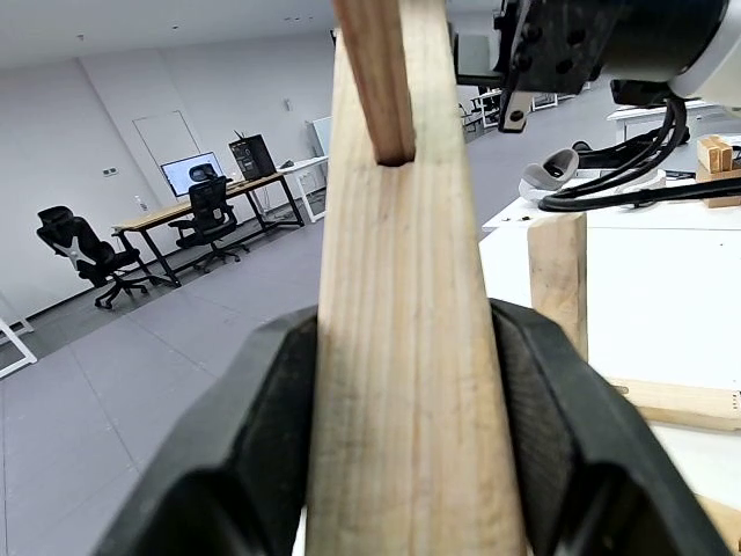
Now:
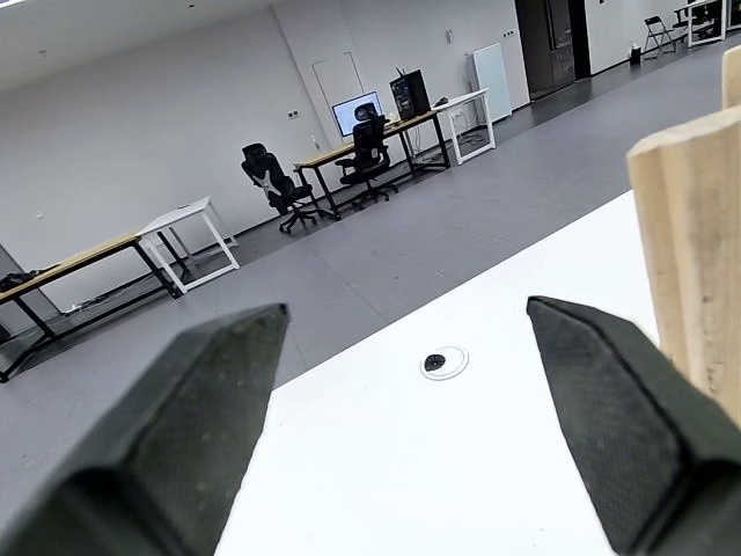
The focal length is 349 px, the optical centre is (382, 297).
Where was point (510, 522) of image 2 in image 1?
out of view
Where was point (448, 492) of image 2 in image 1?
out of view
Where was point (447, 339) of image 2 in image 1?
hidden
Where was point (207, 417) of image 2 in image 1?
on the gripper
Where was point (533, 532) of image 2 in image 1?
out of view
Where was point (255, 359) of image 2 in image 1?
on the gripper
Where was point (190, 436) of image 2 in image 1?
on the gripper
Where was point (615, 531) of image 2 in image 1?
on the gripper
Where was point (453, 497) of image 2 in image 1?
out of view
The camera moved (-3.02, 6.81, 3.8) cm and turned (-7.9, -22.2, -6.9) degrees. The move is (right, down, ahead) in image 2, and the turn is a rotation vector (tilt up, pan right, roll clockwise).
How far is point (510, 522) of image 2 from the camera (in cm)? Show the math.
Match in image 1: out of view, so can't triangulate
Depth ≈ 26.2 cm
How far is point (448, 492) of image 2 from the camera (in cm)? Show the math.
Match in image 1: out of view, so can't triangulate
Depth ≈ 29.8 cm
